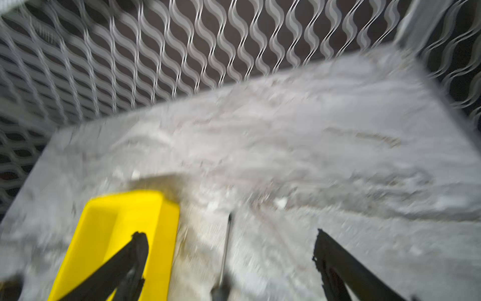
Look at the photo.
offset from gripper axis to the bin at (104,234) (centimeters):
left by 26.3, then down by 22.0
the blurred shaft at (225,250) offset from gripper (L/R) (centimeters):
left by 1.1
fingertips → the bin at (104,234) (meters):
0.385
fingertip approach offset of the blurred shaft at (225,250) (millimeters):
121
